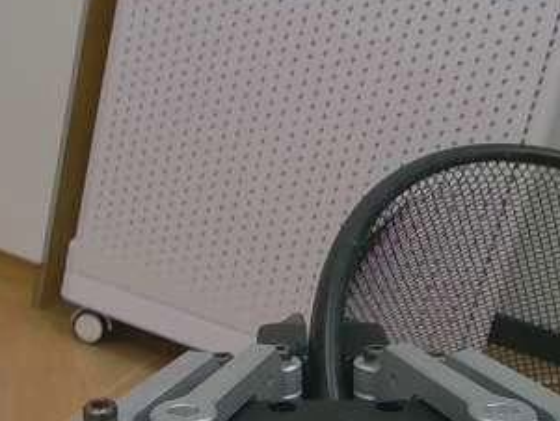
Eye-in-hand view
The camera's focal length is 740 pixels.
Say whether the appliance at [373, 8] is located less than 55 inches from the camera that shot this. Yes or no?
Yes
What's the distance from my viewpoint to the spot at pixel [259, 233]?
36.4 inches
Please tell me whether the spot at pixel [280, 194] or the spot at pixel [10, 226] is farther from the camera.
The spot at pixel [10, 226]
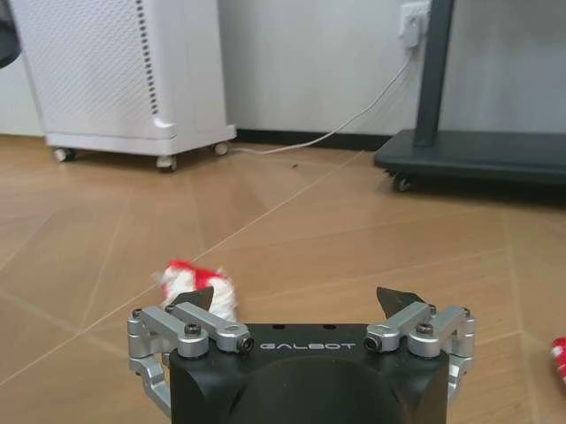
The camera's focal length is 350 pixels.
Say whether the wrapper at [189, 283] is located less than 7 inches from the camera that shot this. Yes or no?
No
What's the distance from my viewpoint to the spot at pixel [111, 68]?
36.2 inches
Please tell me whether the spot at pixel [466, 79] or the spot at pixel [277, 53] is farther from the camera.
The spot at pixel [277, 53]
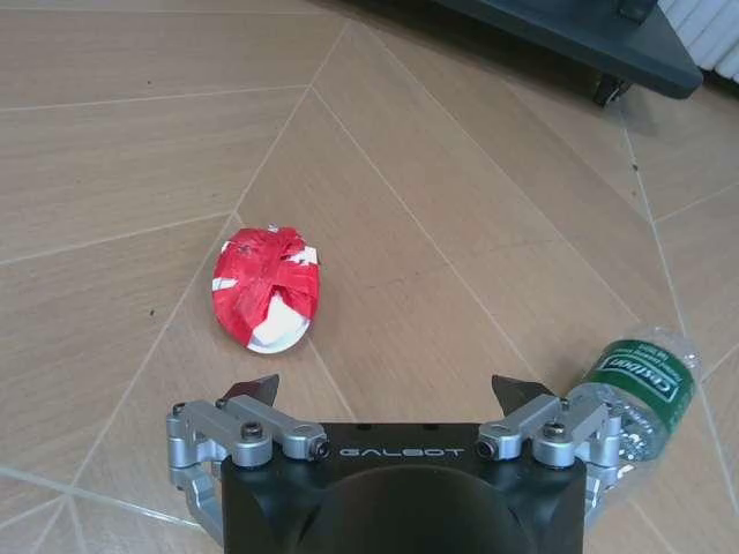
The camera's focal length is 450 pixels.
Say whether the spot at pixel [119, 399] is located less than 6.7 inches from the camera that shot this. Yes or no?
No
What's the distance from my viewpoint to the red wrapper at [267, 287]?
10.7 inches
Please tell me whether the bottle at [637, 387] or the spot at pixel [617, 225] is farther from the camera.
The spot at pixel [617, 225]
